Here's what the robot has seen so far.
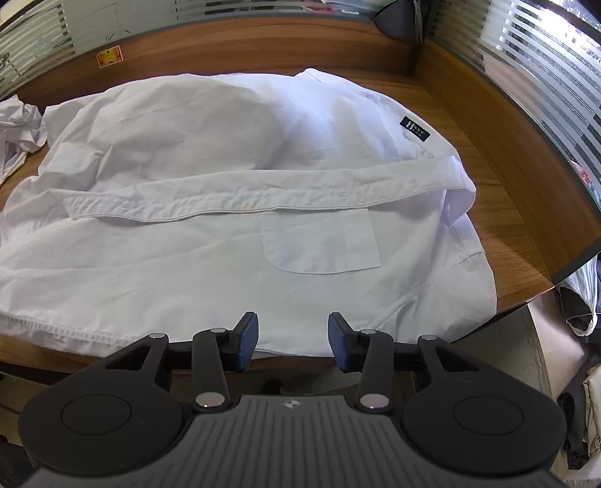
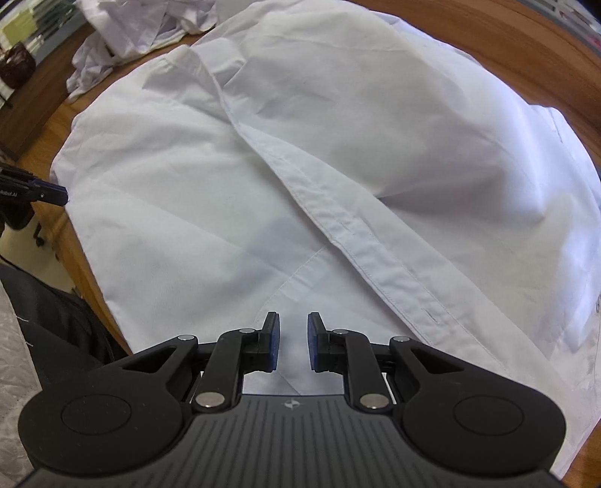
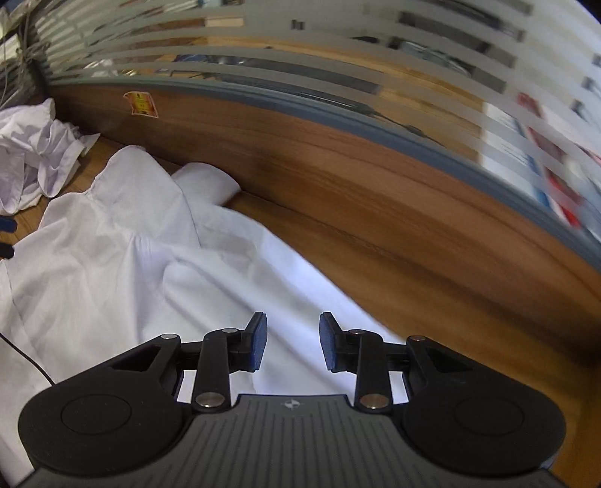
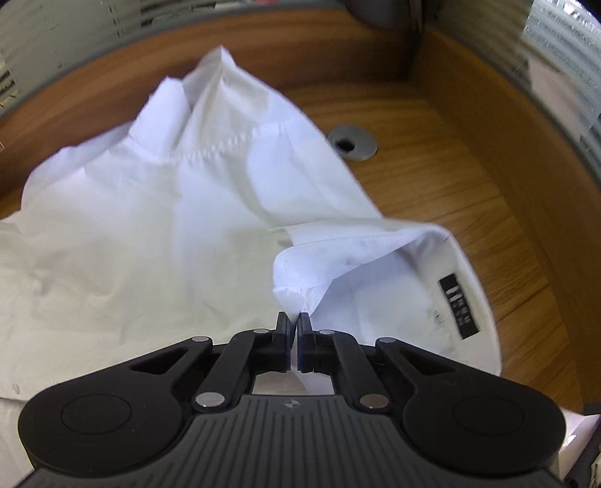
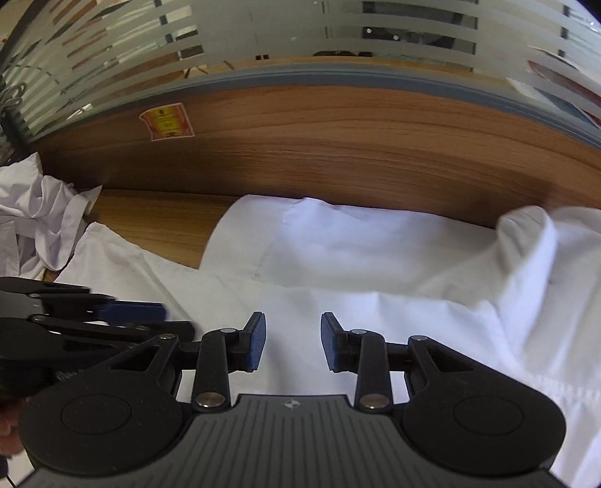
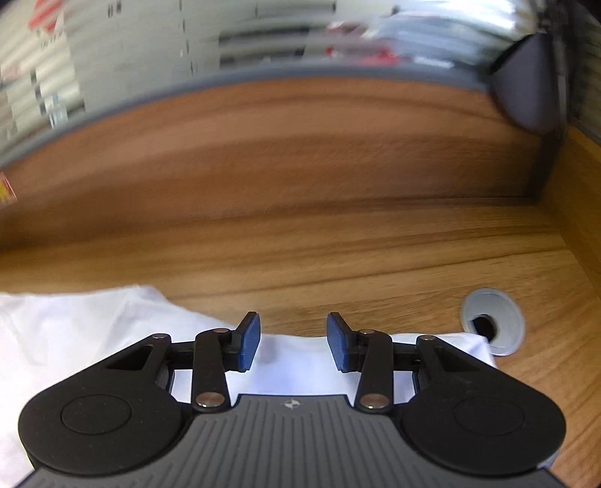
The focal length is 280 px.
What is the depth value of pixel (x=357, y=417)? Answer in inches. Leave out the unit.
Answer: 2.1
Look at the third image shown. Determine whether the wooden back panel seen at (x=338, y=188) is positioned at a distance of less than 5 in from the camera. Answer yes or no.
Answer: No
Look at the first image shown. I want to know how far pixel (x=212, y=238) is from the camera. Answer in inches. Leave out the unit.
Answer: 11.6
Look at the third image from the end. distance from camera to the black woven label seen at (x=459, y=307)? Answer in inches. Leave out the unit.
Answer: 8.4
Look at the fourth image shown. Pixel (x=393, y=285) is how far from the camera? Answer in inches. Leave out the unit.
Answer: 9.5
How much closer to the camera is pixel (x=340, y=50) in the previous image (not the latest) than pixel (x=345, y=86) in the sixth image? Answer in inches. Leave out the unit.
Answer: 1.1
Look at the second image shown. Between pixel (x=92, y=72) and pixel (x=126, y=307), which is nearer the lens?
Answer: pixel (x=126, y=307)
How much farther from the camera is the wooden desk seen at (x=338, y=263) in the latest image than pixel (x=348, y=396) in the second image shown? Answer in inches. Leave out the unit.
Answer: 7.1
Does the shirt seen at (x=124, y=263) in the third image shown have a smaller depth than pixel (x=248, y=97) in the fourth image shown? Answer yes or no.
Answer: No
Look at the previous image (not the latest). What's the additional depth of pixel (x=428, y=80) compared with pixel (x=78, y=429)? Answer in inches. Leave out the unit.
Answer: 4.9
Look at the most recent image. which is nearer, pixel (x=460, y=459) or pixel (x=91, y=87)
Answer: pixel (x=460, y=459)
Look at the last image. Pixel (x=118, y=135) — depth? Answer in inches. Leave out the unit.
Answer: 8.5
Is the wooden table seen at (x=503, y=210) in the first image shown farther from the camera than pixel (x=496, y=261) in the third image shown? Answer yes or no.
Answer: Yes
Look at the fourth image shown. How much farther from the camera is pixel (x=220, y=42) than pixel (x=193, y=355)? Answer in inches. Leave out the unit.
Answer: 8.6
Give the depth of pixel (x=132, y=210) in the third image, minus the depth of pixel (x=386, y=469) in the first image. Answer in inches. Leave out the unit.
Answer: 11.7
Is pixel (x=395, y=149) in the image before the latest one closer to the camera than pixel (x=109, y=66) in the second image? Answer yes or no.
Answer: Yes
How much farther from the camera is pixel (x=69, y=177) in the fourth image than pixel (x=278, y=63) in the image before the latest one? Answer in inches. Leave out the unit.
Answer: 4.1
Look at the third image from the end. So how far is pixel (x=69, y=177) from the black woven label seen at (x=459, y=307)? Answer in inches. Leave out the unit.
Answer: 19.3
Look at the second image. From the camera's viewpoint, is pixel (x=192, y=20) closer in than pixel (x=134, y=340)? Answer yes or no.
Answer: No
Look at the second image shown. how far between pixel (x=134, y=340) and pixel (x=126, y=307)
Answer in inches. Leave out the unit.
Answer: 1.1
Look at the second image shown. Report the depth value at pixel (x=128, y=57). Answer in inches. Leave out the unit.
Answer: 15.4
